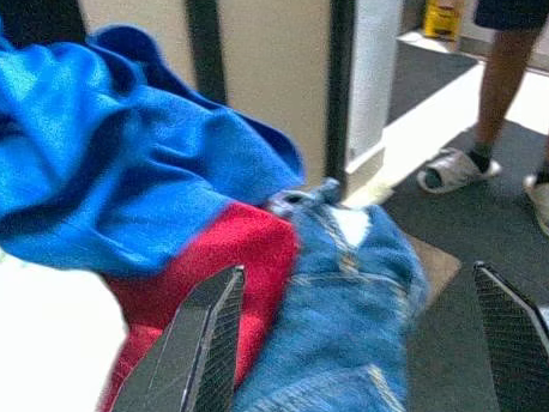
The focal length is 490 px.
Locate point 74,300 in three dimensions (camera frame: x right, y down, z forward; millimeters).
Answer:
(-69, 33, 169)

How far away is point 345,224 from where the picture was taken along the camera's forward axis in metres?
0.28

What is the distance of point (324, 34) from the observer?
0.96m

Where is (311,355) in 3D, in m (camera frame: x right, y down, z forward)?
(0.017, 0.070, 0.221)

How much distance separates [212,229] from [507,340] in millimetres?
140

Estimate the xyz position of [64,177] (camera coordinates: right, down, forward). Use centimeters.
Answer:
(-7.6, -1.0, 18.0)

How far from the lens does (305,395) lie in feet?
0.68

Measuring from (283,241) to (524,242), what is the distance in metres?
1.02

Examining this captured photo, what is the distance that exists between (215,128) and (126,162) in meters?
0.07

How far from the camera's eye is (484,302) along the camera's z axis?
10.3 centimetres

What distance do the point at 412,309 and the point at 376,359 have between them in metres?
0.05

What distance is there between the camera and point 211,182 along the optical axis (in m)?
0.25

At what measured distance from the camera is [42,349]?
0.527 ft

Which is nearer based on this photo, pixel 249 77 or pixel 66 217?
pixel 66 217

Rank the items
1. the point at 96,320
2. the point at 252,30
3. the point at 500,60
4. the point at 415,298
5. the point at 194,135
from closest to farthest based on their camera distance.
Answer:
the point at 96,320 < the point at 194,135 < the point at 415,298 < the point at 252,30 < the point at 500,60

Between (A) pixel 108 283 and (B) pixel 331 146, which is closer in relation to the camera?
(A) pixel 108 283

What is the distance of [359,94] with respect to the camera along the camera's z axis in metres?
1.09

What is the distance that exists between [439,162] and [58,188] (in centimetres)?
119.0

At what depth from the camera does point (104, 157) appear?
192mm

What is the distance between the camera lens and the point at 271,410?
19.9 centimetres

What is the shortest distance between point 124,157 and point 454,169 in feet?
3.79

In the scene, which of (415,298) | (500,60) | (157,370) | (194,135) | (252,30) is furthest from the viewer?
(500,60)
